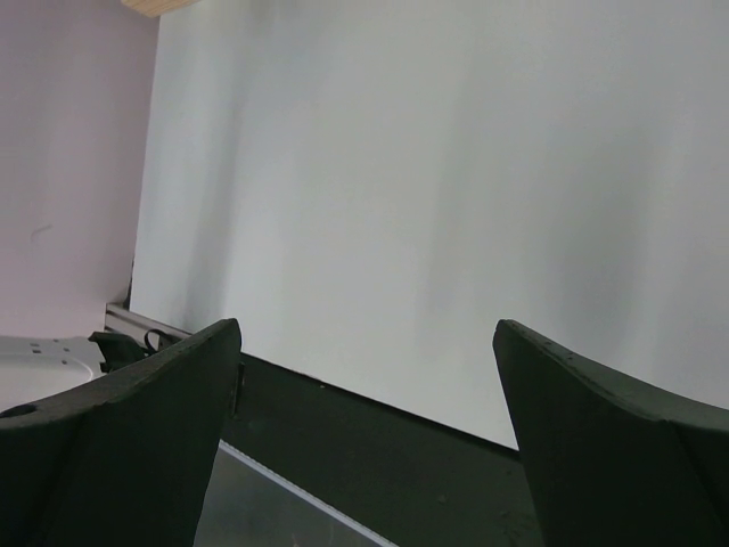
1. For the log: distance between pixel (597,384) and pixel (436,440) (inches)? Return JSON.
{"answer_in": 12.9}
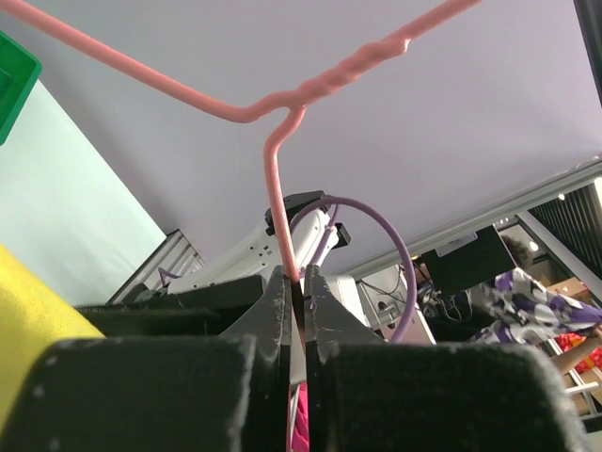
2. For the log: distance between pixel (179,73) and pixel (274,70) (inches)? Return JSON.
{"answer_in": 7.9}
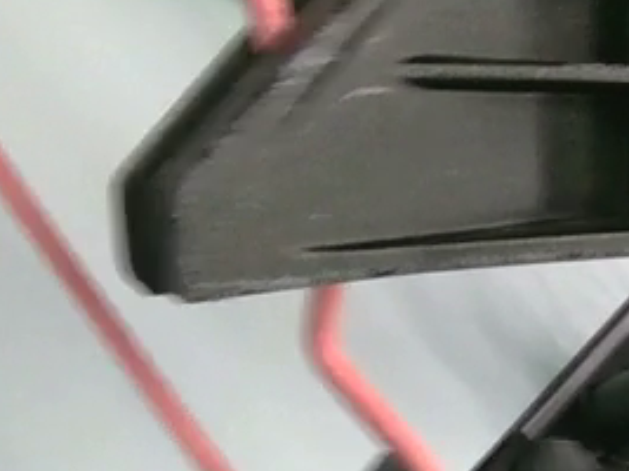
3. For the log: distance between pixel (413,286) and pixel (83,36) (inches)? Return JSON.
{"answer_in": 10.2}
